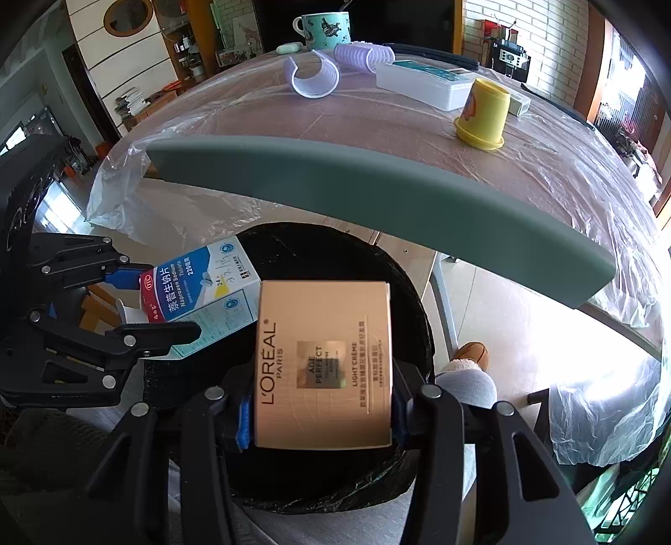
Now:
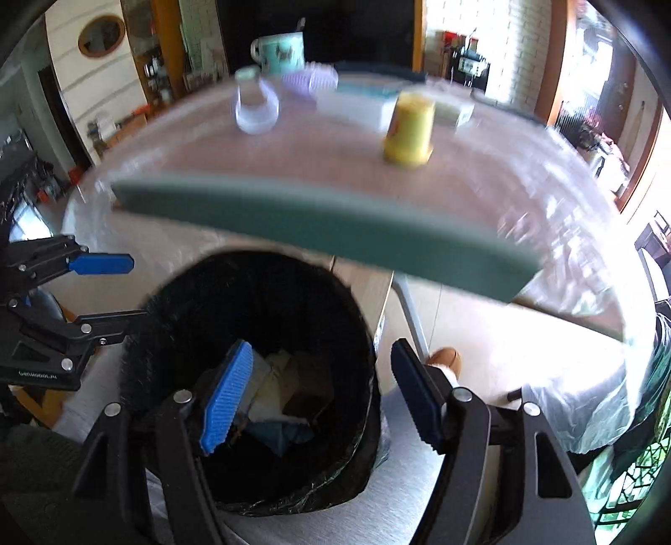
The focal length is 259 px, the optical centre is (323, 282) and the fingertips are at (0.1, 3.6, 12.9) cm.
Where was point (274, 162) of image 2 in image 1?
[337, 132]
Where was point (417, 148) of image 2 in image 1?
[494, 134]
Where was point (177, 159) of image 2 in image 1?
[221, 124]
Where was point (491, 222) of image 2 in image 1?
[567, 221]
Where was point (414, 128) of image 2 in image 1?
[492, 113]
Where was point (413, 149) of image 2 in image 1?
[490, 135]
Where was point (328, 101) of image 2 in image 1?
[389, 76]
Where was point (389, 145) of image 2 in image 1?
[462, 128]
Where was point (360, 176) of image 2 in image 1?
[436, 156]
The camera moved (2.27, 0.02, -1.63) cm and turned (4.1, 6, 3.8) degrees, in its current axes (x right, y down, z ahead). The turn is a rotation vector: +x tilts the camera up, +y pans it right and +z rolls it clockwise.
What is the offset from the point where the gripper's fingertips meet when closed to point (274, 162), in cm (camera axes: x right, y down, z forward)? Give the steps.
Match in image 1: (337, 132)
Lens distortion: too large to triangulate
Estimated depth ~ 16.5 cm
Right of the camera ~ -3.4 cm
Down from the camera ~ -8.4 cm
From the fingertips = (right, down, depth) - fingertips = (-3.4, -8.4, 16.5) - (0.1, 3.6, 12.9) = (-3.5, -12.0, 3.6) cm
Would the fingertips close on that exact spot? no
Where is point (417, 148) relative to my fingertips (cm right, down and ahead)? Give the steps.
Match in image 1: (494, 134)
Lens distortion: too large to triangulate
Estimated depth ~ 14.2 cm
Right of the camera ~ 6.0 cm
Down from the camera ~ -8.6 cm
From the fingertips = (right, down, depth) - fingertips = (6.0, -8.6, 14.2) - (0.1, 3.6, 12.9) = (5.9, -12.2, 1.3) cm
Would the fingertips close on that exact spot? no
